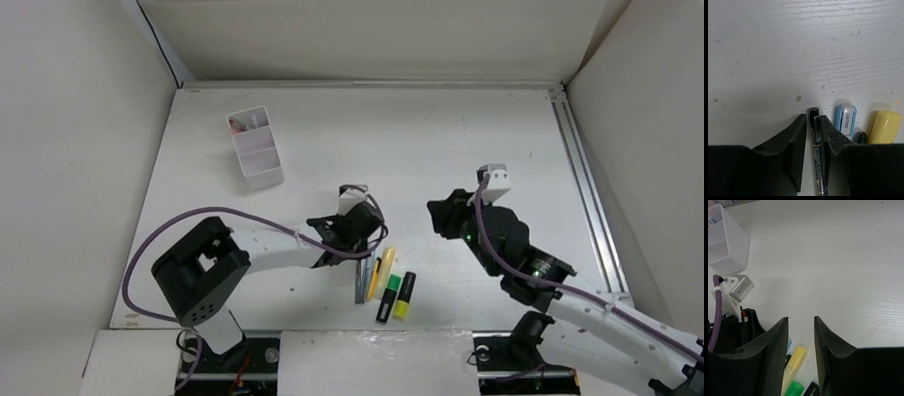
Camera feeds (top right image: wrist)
Question: Depth reading at the yellow pen cap seen at (884, 126)?
a. 145 millimeters
b. 280 millimeters
Answer: a

Question: What depth would a depth sensor at the camera report for the thin dark grey pen seen at (818, 142)?
a. 153 millimeters
b. 33 millimeters
c. 327 millimeters
d. 71 millimeters
Answer: a

Question: If I'm looking through this camera, how far away is the blue pen cap seen at (845, 118)?
a. 70 millimeters
b. 33 millimeters
c. 147 millimeters
Answer: c

Question: Not the pixel distance, the real one: how far is the yellow pen cap seen at (884, 126) from the blue pen cap seen at (845, 118)?
a. 142 millimeters
b. 74 millimeters
c. 38 millimeters
Answer: c

Question: Point (766, 8) is how far from the camera?
a. 63 millimeters
b. 128 millimeters
Answer: b

Question: Determine the distance from point (766, 8) to the thin dark grey pen seen at (818, 142).
a. 62 millimeters
b. 124 millimeters
c. 31 millimeters
Answer: b

Question: what is distance of point (873, 67) to the camera
a. 146 millimeters
b. 311 millimeters
Answer: a

Question: Tell me how far into the scene point (758, 98) sits, measured from the camera.
a. 89 millimeters
b. 145 millimeters
Answer: b

